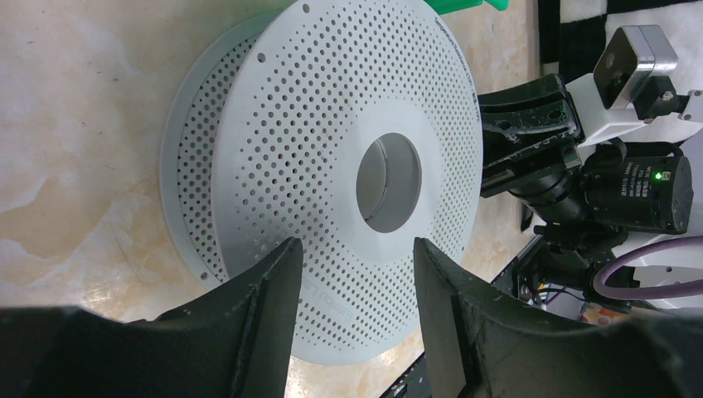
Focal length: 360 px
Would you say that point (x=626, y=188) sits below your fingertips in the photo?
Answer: No.
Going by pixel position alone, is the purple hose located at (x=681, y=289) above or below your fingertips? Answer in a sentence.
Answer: In the image, the purple hose located at (x=681, y=289) is below the fingertips.
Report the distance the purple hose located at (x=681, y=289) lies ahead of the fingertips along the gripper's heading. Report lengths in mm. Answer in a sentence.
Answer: The purple hose located at (x=681, y=289) lies ahead of the gripper tips, along the gripper axis, by 89 mm.
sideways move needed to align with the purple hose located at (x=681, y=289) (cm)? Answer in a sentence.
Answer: The lateral move that lines the hand up with the purple hose located at (x=681, y=289) is 34.6 cm to the right.
